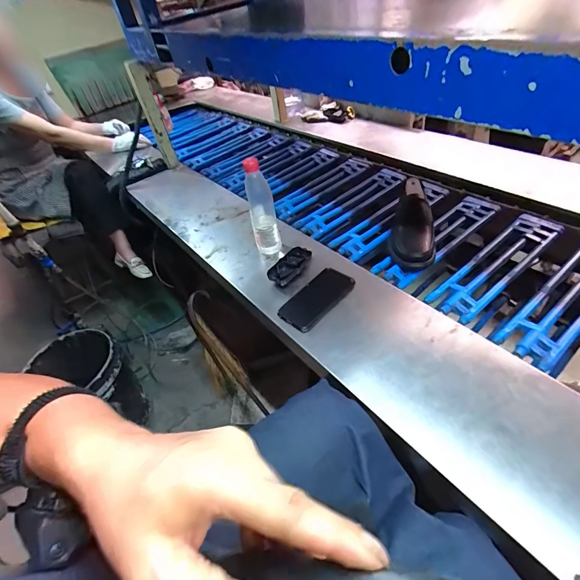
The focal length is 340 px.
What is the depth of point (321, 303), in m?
0.691
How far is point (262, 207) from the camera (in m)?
0.729
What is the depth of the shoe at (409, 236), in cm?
82.0
